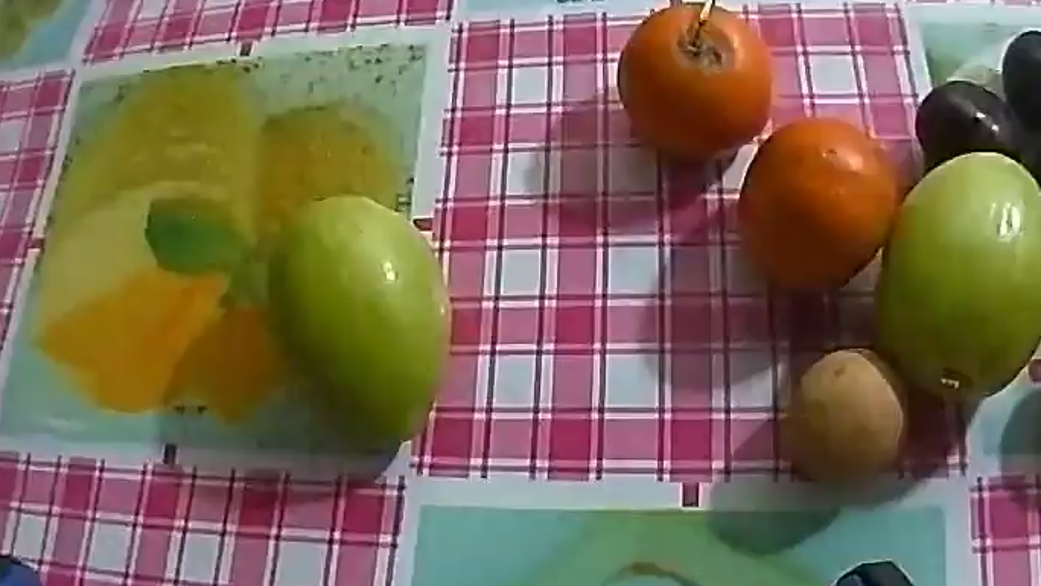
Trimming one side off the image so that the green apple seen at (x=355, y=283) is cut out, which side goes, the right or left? left
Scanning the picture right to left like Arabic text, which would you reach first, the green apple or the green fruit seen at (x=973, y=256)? the green fruit
